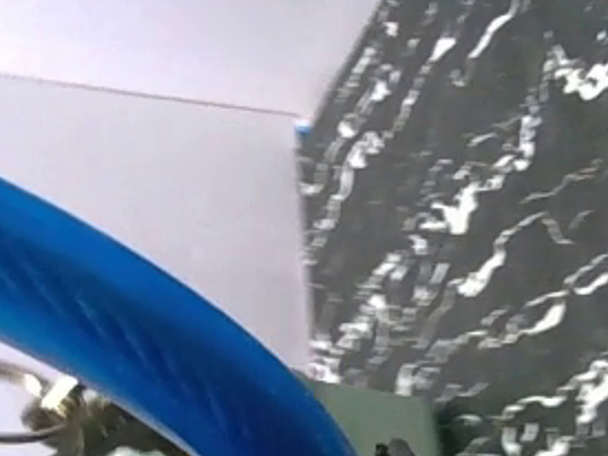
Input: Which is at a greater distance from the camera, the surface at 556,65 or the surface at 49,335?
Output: I think the surface at 556,65.
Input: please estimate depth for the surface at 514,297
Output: Approximately 21.5 in.
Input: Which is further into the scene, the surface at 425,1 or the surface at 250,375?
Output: That would be the surface at 425,1.
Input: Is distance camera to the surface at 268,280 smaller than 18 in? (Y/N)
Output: N.
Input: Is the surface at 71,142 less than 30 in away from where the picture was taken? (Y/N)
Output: N.
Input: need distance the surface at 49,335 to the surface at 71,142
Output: Somewhere around 33.4 in.
